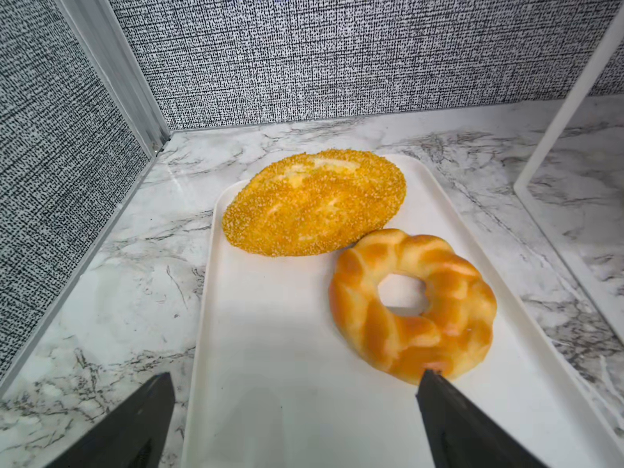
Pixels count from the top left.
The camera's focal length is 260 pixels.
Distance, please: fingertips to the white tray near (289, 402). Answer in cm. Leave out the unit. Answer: 7.1
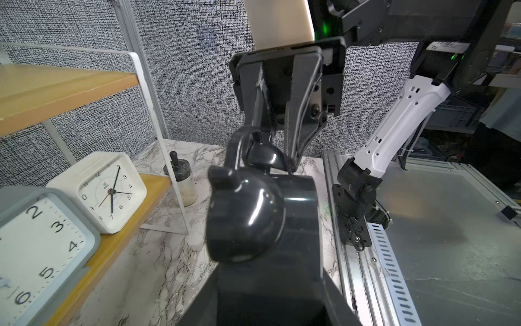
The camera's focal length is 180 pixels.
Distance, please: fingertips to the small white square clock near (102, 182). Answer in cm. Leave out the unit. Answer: 25.3
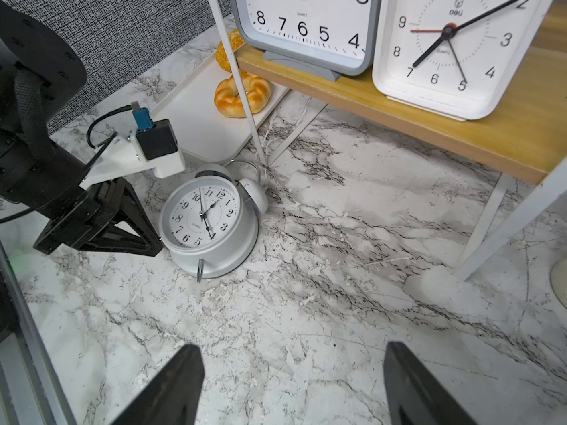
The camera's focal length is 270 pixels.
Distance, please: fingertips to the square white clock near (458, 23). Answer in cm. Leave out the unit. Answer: 19.6
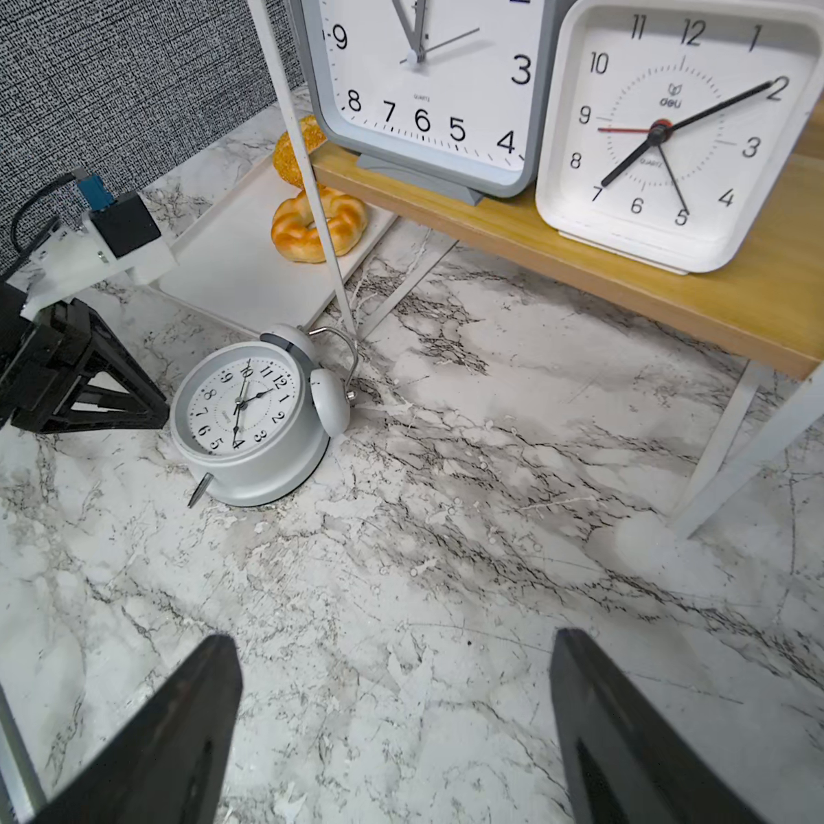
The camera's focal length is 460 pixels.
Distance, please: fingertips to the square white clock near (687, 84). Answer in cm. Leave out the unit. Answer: 20.0
